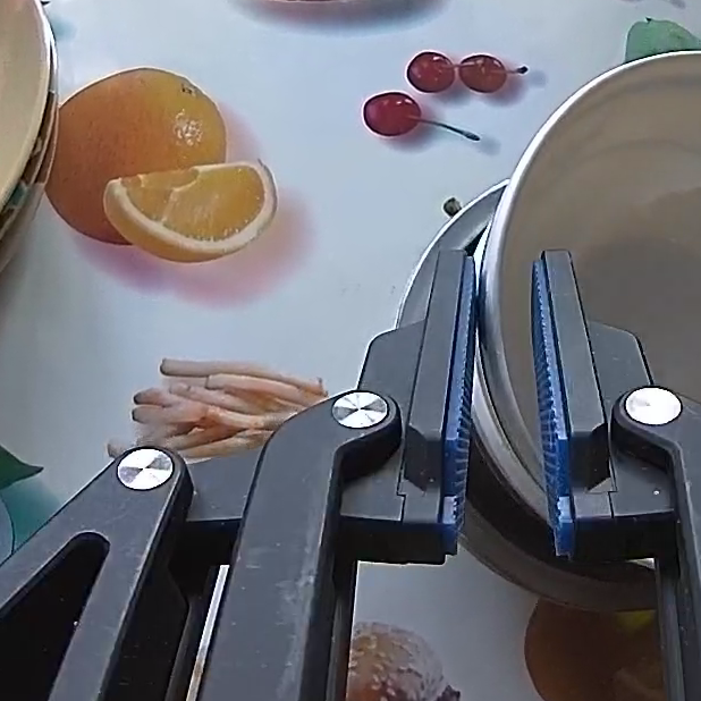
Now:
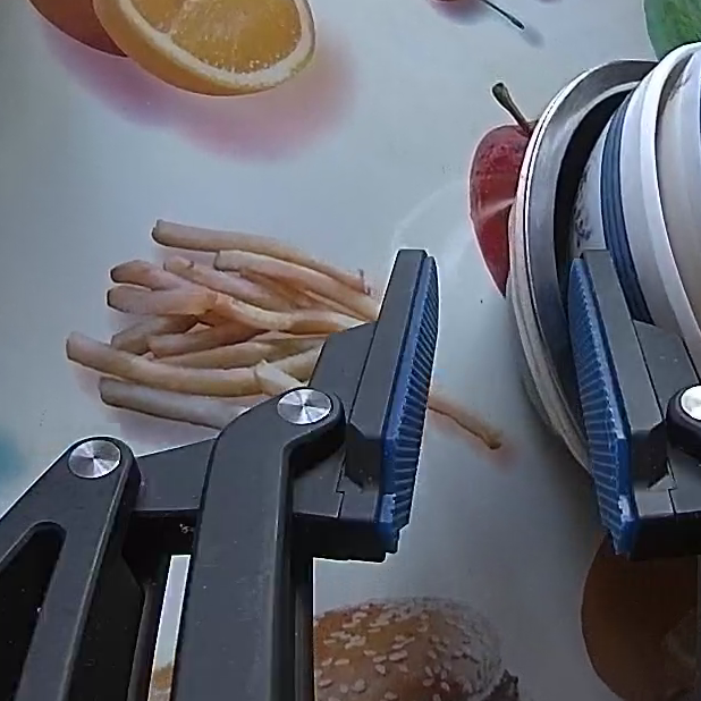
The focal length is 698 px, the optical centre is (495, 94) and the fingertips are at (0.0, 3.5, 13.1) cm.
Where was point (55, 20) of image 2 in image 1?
[78, 227]
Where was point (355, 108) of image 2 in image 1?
[314, 249]
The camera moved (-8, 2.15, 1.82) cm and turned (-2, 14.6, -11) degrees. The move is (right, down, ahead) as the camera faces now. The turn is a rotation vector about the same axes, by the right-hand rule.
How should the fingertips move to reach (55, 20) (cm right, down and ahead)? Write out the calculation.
Same point in image 1: (78, 227)
Lens distortion: too large to triangulate
Estimated depth ≈ 12.7 cm
Right of the camera ≈ -9.4 cm
Down from the camera ≈ -1.6 cm
From the fingertips = (right, down, depth) − fingertips = (-9.4, -1.6, 12.7) − (0.0, 3.5, 13.1) = (-9.4, -5.1, -0.4) cm
Between the fingers? no
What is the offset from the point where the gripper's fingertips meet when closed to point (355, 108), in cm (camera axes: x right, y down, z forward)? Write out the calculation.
Same point in image 1: (314, 249)
Lens distortion: small
With the camera's turn undone = (314, 249) rotated by (2, -14.6, 11) degrees = (81, 180)
Shift in x = 81 − 355 = -274 px
Pixels from centre = 81 − 495 = -414 px
Depth = (focal length × move right − pixels from centre × move ahead) / shift = (698 × (-8) − (-414) × 1.82) / (-274) = (-5584 − (-753.48)) / (-274) = -4830.52 / (-274) = 17.6 cm
Right of the camera = (x − centre x) × depth / focal length = (355 − 495) × 17.6 / 698 = -3.5 cm
Down from the camera = (y − centre y) × depth / focal length = (108 − 94) × 17.6 / 698 = 0.4 cm
From the fingertips = (right, down, depth) − fingertips = (-3.5, 0.4, 17.6) − (0.0, 3.5, 13.1) = (-3.5, -3.1, 4.5) cm
Between the fingers? no
